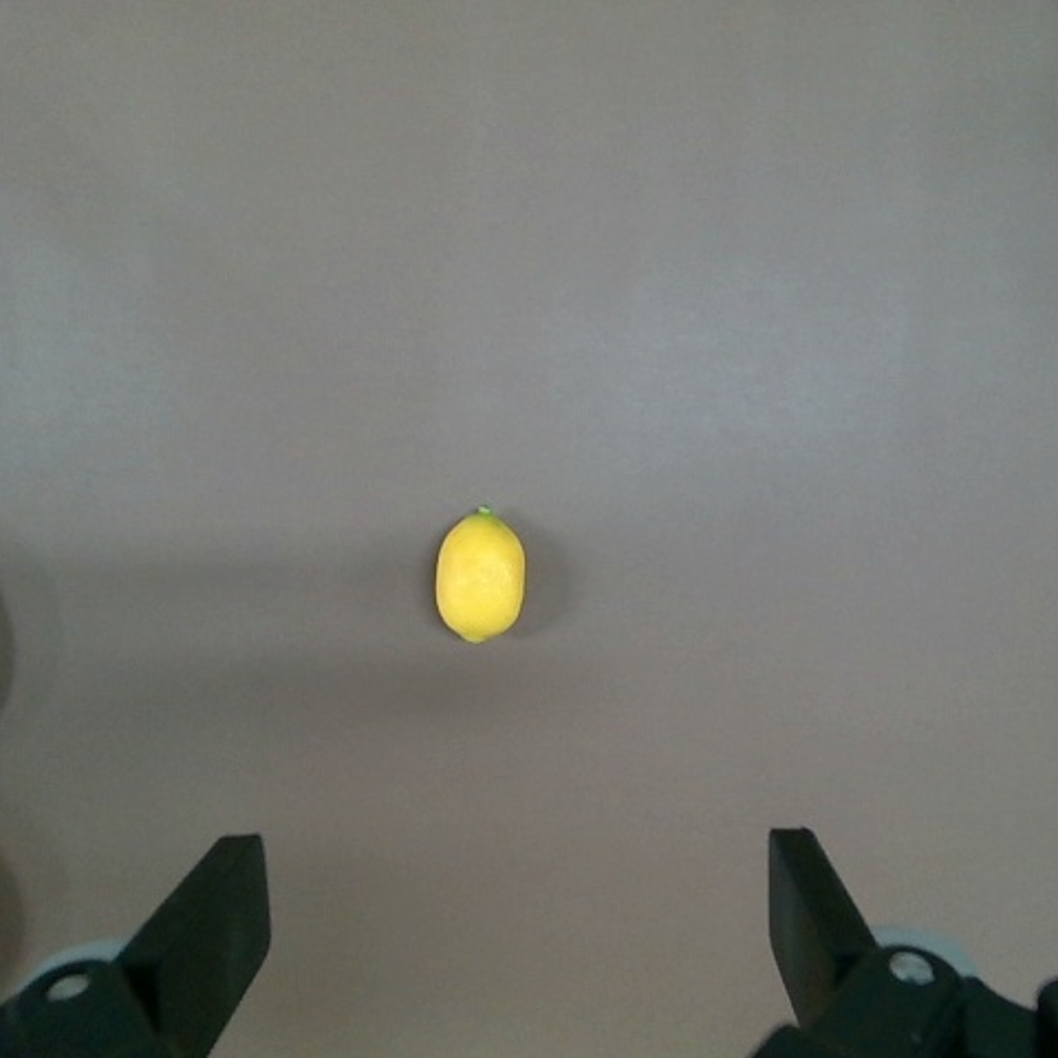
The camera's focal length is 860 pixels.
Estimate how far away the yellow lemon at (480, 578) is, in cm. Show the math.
Real size ≈ 9.4 cm
Edges: (480, 508), (480, 642)
Size in the image = 642 - 508 = 134 px
Depth = focal length * real size / size in the image = 860 * 9.4 / 134 = 60.3 cm
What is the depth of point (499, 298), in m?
0.608
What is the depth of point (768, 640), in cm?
63.0
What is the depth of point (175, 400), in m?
0.617
